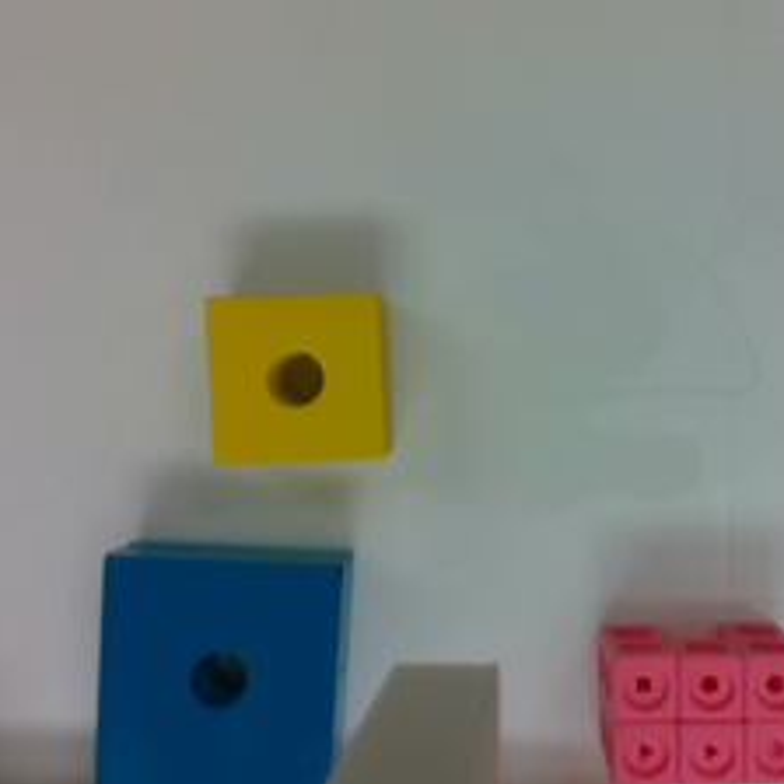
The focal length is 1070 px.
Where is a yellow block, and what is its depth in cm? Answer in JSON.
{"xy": [295, 358], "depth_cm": 33.0}
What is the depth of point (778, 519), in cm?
35.6
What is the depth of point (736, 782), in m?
0.320
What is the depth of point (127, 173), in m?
0.341
